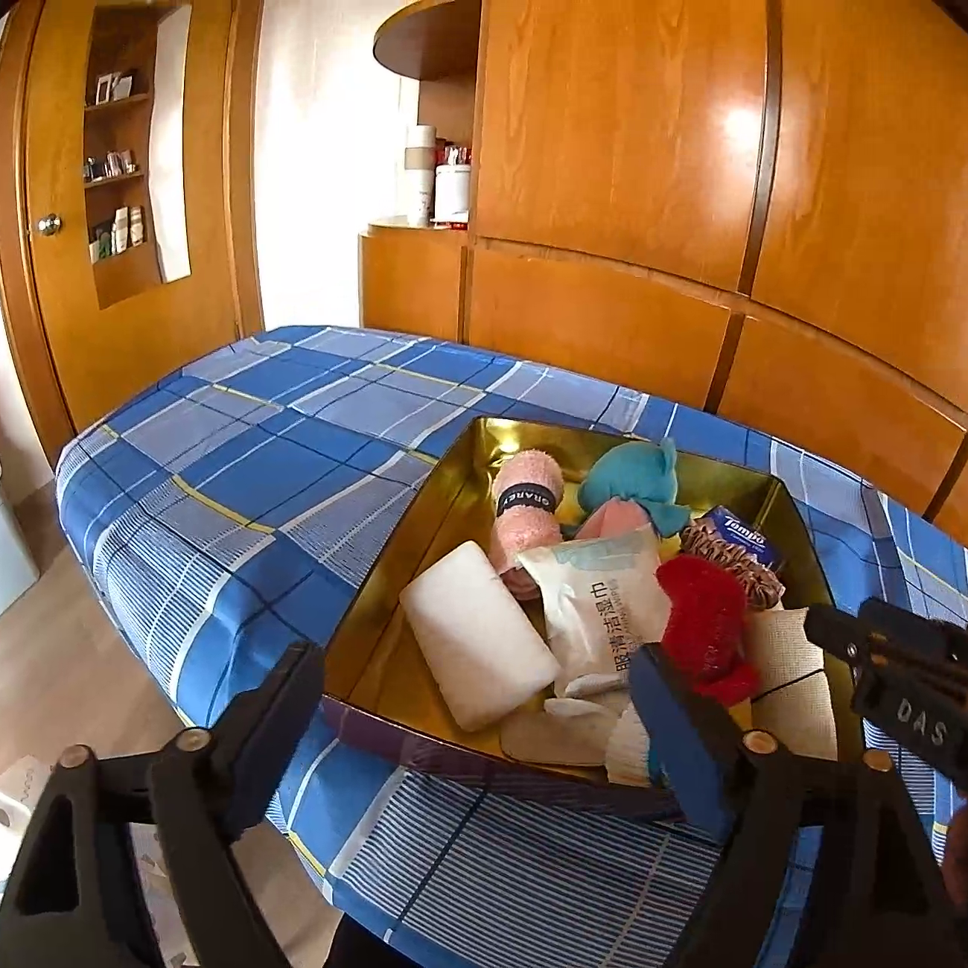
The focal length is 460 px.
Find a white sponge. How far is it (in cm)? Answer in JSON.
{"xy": [488, 660], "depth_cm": 21.6}
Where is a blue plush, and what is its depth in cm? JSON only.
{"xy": [637, 472], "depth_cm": 28.9}
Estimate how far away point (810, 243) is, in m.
0.345
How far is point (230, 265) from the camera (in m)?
1.370
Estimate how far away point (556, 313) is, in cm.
57.5
